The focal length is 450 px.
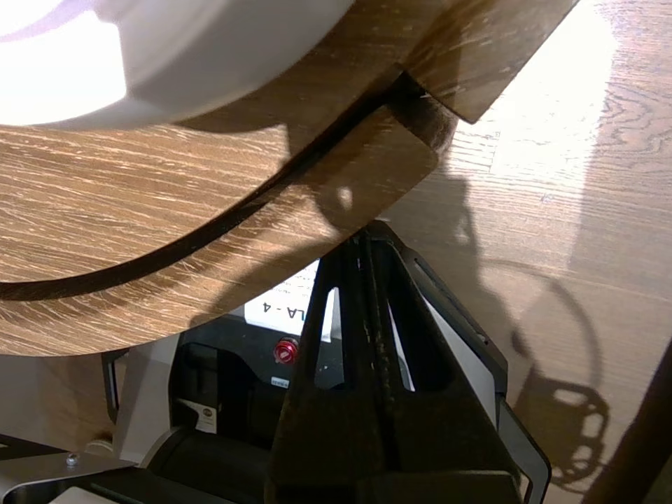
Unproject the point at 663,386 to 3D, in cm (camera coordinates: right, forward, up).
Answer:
(49.5, 71.0, -20.4)

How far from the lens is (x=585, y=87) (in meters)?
0.596

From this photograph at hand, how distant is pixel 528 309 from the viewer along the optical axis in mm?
732

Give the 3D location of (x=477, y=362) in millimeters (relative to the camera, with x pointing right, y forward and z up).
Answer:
(153, 498, -121)

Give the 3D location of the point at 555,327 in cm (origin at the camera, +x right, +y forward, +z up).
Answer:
(34.4, 72.9, -11.9)

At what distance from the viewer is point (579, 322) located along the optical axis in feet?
2.352

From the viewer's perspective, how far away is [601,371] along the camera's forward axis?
2.394 ft

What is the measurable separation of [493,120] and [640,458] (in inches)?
23.45

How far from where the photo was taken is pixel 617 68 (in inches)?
22.82

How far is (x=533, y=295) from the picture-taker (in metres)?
0.723

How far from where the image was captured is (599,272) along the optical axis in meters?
0.688

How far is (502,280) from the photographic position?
0.729 meters

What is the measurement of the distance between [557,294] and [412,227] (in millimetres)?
242

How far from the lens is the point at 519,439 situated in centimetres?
53.2
